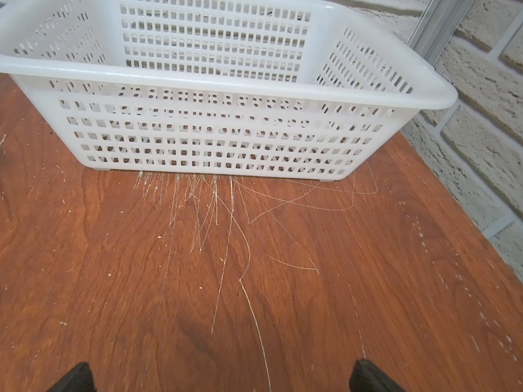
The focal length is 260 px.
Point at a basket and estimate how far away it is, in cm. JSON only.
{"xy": [207, 132], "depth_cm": 21.2}
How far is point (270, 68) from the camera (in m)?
0.382
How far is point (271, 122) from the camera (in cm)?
20.3
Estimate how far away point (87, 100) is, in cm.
18.0
